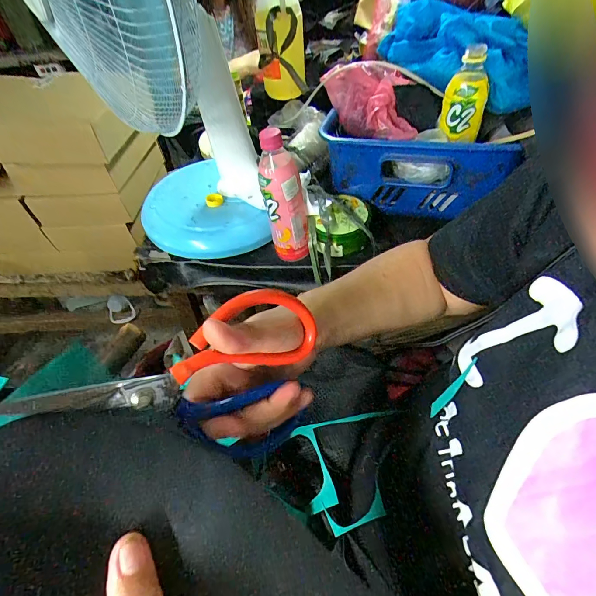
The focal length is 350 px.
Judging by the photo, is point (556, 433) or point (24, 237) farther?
point (24, 237)

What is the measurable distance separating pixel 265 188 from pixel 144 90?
0.19m

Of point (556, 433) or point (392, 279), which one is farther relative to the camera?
point (392, 279)

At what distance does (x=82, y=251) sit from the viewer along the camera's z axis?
0.85 m

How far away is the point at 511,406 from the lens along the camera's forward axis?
21.1 cm

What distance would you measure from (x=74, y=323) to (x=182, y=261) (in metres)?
0.86

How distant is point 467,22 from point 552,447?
612 millimetres

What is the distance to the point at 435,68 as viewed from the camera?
0.56 meters

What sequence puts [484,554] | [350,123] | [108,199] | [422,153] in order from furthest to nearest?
[108,199], [350,123], [422,153], [484,554]

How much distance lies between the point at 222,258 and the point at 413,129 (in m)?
0.37

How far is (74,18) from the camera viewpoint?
0.35 metres

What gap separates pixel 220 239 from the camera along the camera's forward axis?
0.59 m

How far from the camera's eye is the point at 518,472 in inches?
7.99

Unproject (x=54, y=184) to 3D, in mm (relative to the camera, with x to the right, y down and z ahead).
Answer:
(-487, -228, 700)

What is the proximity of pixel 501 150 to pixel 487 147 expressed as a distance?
18mm

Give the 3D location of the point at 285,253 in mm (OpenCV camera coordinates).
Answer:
(-20, -75, 585)

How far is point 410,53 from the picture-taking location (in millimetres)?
587

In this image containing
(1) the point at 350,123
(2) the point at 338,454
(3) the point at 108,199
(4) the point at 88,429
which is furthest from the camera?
(3) the point at 108,199

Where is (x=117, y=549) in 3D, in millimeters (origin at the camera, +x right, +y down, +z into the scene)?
(-83, 115, 160)

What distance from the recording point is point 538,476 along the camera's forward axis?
0.636 feet

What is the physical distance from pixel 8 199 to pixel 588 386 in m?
0.98

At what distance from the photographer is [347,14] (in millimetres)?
1443

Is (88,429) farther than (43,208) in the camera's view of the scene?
No
